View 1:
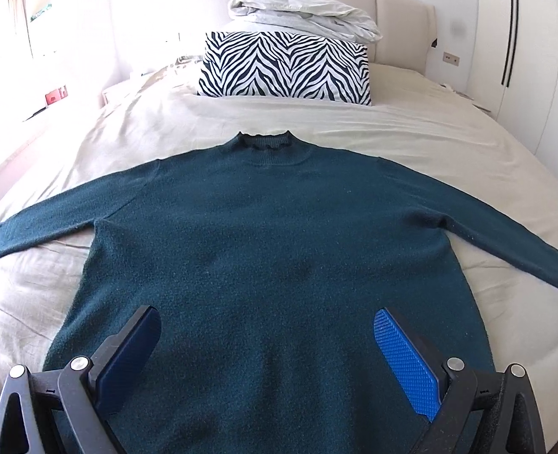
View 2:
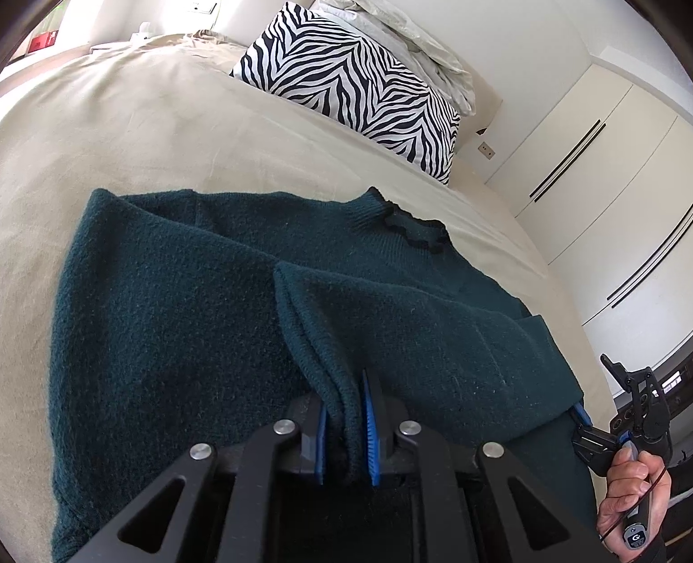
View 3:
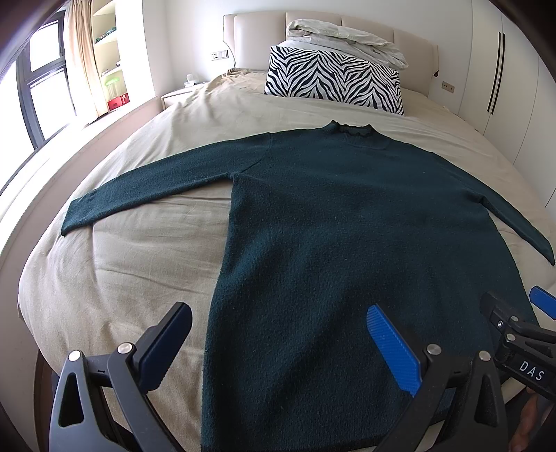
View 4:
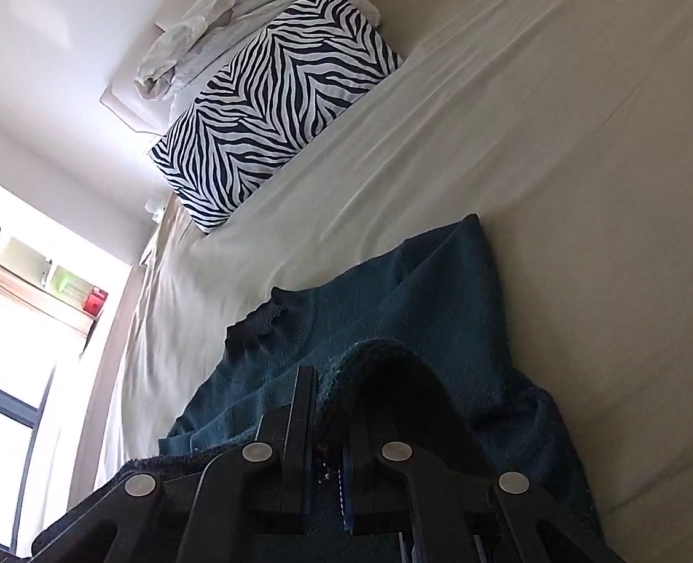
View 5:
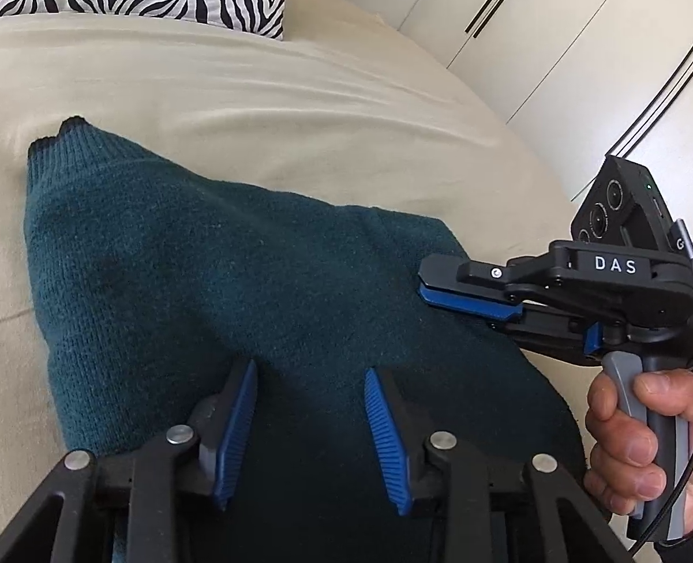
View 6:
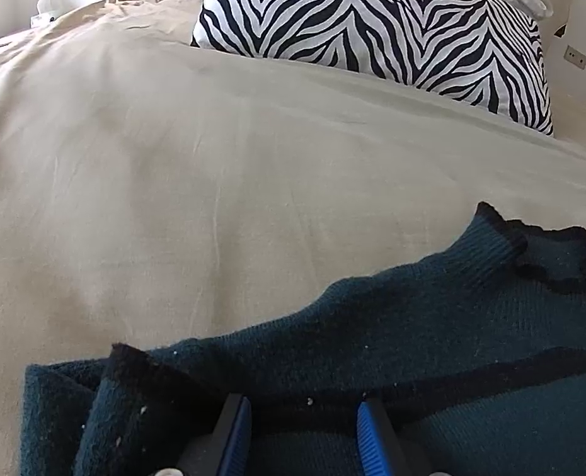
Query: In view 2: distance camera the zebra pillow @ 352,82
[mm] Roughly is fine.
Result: ~491mm
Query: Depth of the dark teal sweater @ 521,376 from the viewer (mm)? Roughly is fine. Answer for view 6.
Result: ~124mm
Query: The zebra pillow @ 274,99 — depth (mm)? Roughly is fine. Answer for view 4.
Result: ~669mm
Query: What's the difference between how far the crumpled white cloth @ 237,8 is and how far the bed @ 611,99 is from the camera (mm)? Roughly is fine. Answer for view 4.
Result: ~456mm
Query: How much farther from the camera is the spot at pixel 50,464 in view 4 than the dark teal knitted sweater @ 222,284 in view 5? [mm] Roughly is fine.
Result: 1405mm
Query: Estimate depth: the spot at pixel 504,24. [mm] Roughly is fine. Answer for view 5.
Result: ~1338mm
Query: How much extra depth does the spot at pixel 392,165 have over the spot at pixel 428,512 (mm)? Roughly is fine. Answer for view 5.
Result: ~253mm
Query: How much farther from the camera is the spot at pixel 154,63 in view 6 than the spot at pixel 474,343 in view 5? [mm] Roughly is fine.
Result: 219mm
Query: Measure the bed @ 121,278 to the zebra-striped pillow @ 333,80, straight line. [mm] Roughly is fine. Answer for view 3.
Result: ~913mm
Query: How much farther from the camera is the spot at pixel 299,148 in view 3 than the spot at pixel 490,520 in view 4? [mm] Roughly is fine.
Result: 308mm
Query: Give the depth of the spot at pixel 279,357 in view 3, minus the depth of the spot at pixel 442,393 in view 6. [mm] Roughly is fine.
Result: 35mm
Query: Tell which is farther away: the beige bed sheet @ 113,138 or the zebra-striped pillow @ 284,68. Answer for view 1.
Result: the zebra-striped pillow
